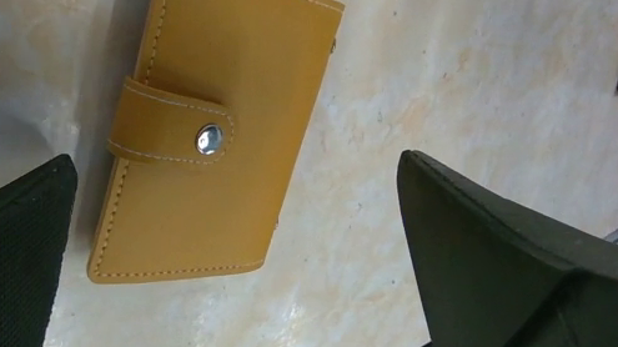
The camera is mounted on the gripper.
[request] Is the separation between the mustard-orange wallet and the tool tip below 0.05 meters?
[reply] yes
